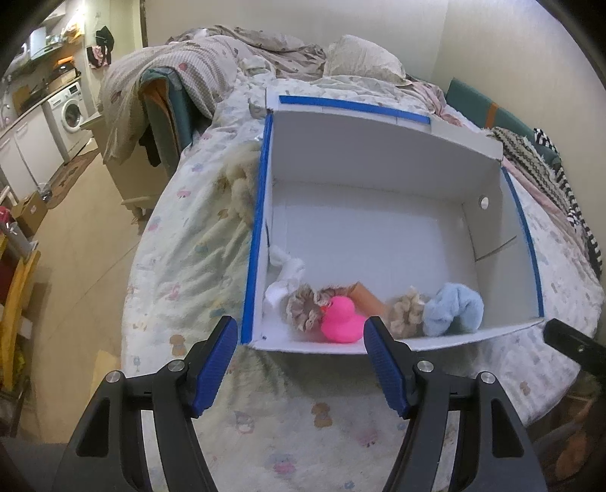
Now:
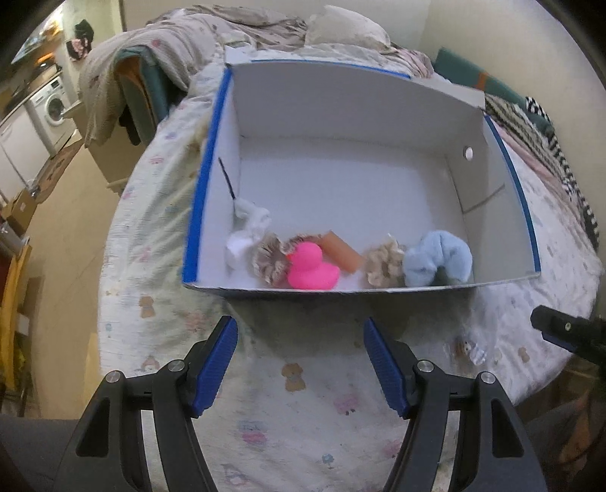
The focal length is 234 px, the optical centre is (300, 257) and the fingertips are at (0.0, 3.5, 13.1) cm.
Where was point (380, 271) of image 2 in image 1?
[401, 319]
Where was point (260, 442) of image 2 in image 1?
[289, 472]
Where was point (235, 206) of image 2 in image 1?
[270, 254]
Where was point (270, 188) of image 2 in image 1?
[302, 236]
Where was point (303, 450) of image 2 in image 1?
[328, 478]
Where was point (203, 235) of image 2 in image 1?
[256, 296]
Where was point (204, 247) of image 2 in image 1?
[256, 308]
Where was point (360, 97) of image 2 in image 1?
[390, 151]
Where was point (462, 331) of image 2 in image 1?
[470, 370]
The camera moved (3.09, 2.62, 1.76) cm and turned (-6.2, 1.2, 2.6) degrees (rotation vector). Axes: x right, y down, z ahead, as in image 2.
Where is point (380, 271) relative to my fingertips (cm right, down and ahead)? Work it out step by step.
Same point in image 1: (401, 319)
Lens distortion: too large to triangulate
Estimated depth ≈ 24.4 cm
Right of the camera ≈ 8.7 cm
Down from the camera ≈ 1.5 cm
Offset = (right, down, depth) − fingertips = (8.7, 1.5, 24.4) − (0.0, 3.5, 13.1) = (8.7, -2.0, 11.3) cm
Between the fingers? no
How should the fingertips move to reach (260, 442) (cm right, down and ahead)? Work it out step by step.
Same point in image 1: (289, 472)
Lens distortion: too large to triangulate
Estimated depth ≈ 15.8 cm
Right of the camera ≈ -3.6 cm
Down from the camera ≈ 16.6 cm
Offset = (right, down, depth) − fingertips = (-3.6, 16.6, 15.8) − (0.0, 3.5, 13.1) = (-3.6, 13.1, 2.7) cm
Between the fingers? no
